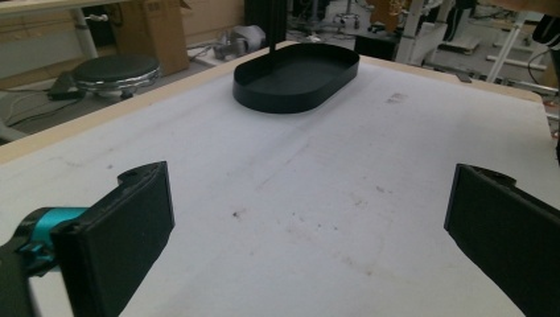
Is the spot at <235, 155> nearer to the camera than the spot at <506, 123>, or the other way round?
The spot at <235, 155>.

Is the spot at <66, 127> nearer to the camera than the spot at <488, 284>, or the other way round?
The spot at <488, 284>.

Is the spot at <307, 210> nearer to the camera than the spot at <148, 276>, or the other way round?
The spot at <148, 276>.

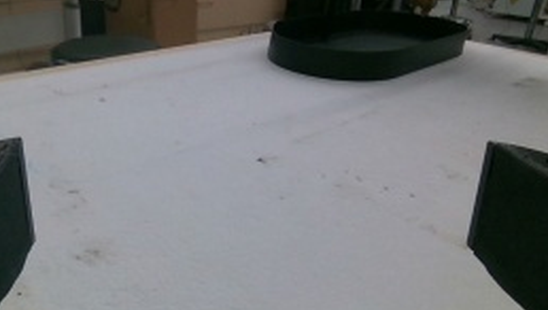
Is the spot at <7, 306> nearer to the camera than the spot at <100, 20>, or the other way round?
The spot at <7, 306>.

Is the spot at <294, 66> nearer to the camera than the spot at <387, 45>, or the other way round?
The spot at <294, 66>.

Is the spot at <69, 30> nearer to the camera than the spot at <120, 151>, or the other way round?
The spot at <120, 151>.

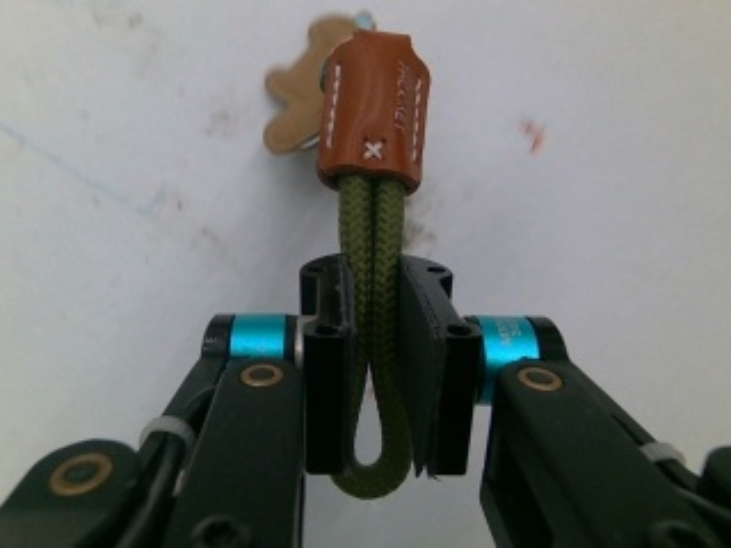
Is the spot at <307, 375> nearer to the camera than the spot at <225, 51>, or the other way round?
The spot at <307, 375>.

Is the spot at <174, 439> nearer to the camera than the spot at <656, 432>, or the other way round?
The spot at <174, 439>.

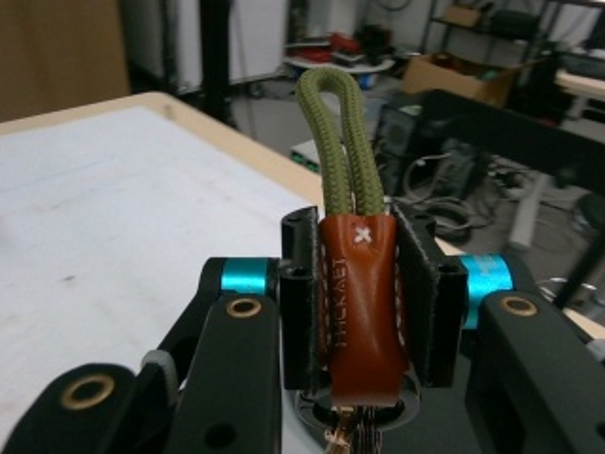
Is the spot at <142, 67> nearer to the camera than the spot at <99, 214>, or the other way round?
The spot at <99, 214>.

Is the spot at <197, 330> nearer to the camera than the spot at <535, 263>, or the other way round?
The spot at <197, 330>.

